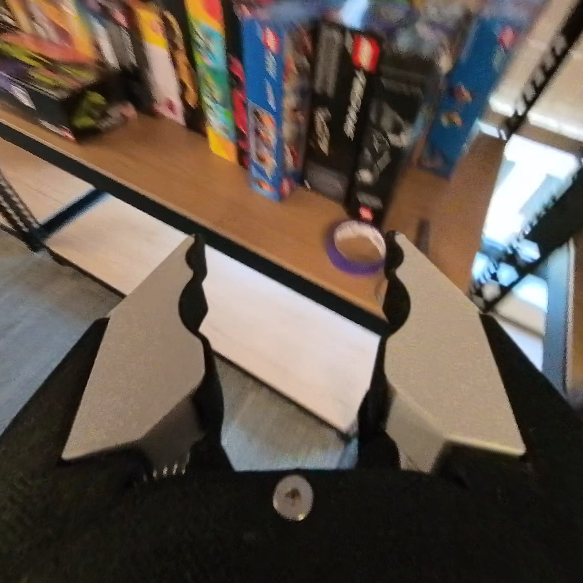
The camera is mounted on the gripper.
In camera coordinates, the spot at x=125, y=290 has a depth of 44.3 inches.
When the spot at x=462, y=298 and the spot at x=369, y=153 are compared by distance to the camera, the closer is the spot at x=462, y=298.
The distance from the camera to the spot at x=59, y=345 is 43.7 inches.
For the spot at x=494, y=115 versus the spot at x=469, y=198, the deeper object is the spot at x=494, y=115.
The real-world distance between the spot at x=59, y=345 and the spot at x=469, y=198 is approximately 48.1 inches.
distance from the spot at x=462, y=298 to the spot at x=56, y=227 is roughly 58.8 inches
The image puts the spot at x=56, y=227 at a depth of 49.4 inches.
